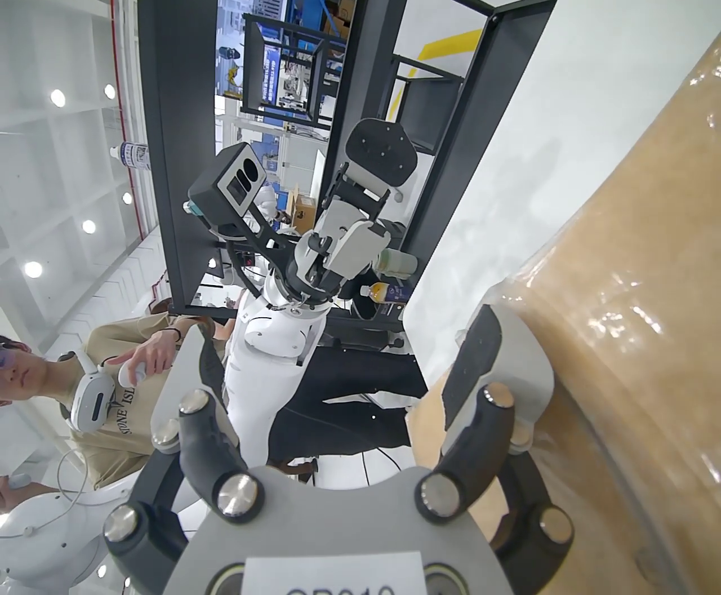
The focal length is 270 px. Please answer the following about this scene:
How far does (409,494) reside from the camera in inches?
2.30

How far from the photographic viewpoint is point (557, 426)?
3.74 inches

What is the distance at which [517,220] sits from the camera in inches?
12.50

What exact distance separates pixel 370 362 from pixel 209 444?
0.825 meters

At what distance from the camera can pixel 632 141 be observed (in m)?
0.203

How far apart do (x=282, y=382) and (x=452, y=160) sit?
2.587ft

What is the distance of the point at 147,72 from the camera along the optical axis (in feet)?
1.159

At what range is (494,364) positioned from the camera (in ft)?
0.249

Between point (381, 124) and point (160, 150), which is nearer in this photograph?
point (381, 124)

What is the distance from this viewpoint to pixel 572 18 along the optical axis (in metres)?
0.251

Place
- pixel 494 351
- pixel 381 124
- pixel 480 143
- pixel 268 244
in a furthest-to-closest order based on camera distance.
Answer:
1. pixel 480 143
2. pixel 268 244
3. pixel 381 124
4. pixel 494 351

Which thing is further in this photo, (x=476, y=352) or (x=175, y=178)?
(x=175, y=178)

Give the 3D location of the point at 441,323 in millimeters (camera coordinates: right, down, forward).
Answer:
(141, 49, 446)

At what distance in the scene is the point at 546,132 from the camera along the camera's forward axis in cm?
28.5

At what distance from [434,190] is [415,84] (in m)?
1.023

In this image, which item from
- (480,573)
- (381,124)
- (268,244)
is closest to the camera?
(480,573)

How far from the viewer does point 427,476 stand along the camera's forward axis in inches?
2.30

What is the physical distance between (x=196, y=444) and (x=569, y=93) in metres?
0.404

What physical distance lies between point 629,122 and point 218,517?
35.5 centimetres

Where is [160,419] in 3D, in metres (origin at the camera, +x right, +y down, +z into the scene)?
(-0.055, 0.035, 0.076)

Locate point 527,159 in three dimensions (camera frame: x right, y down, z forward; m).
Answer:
(0.202, -0.158, 0.309)

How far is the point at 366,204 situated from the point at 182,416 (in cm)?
21.4

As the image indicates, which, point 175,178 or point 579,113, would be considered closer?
point 579,113
